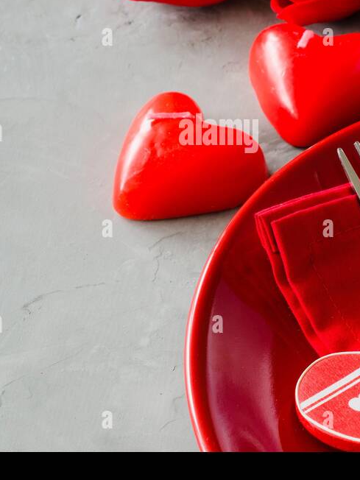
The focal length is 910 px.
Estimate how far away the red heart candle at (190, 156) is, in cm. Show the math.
Edges: (114, 173), (268, 173)
Real size ≈ 8.4 cm
Size in the image = 268 - 114 = 154 px
Depth = focal length · real size / size in the image = 910 · 8.4 / 154 = 49.6 cm
